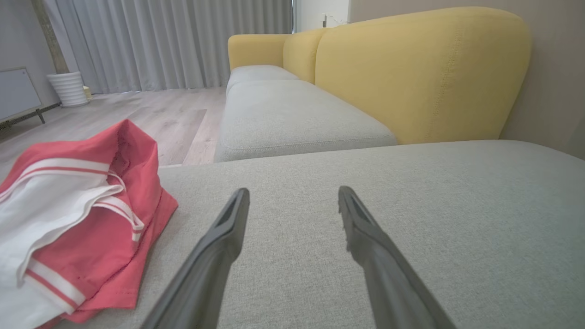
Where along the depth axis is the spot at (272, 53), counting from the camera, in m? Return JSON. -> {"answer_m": 2.661}
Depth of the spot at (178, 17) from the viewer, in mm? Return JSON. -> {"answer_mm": 3060}
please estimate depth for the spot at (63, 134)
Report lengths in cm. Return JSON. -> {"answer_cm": 172.3}
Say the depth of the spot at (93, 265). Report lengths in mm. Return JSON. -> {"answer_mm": 197}
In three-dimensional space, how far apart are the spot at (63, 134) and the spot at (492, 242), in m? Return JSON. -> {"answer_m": 2.551}
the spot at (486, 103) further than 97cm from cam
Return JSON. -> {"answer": false}
